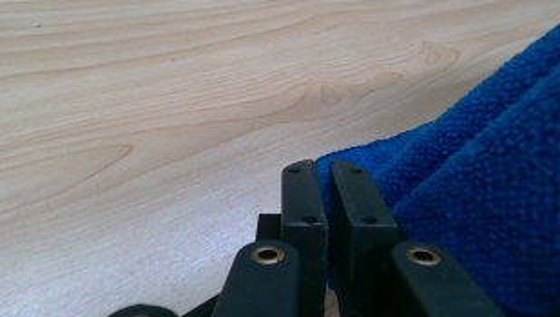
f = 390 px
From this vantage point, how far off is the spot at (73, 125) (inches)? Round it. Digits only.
6
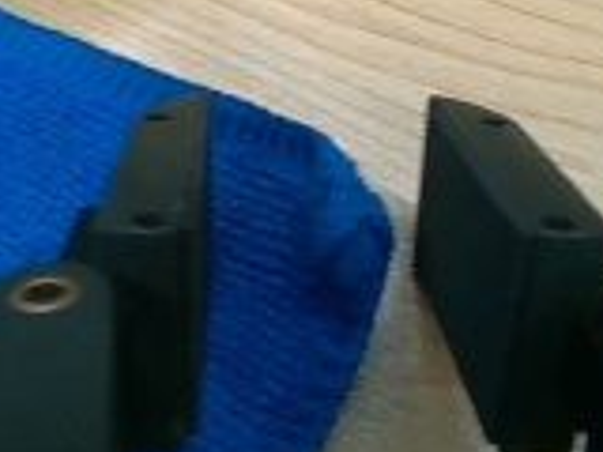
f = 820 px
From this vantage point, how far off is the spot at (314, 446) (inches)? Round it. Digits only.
4
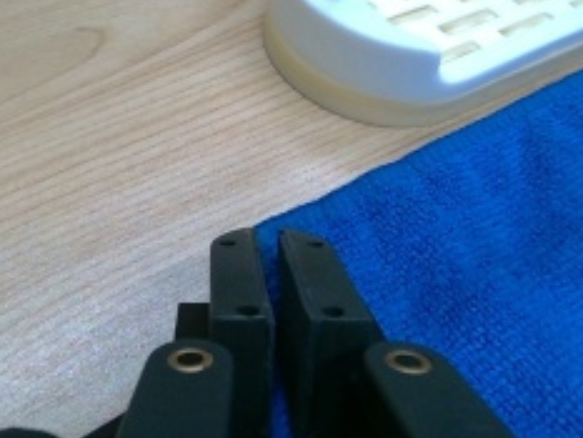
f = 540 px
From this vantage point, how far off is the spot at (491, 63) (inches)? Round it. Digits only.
6
